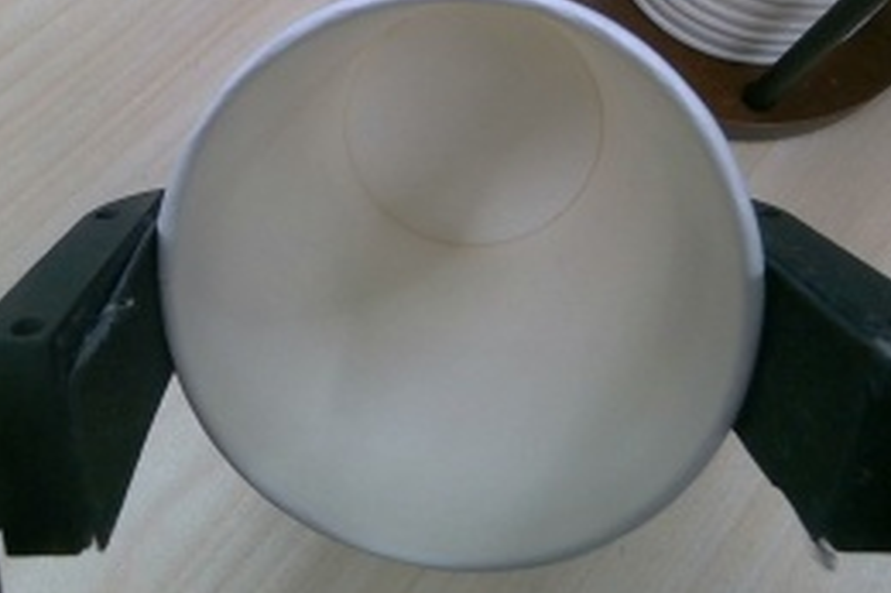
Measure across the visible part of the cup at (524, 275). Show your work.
Real size: about 6.4 cm
Edge pixels: (162, 275), (759, 275)
Size in pixels = 759 - 162 = 597 px
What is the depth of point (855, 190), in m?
0.19
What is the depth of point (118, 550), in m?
0.17
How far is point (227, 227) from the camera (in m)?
0.09
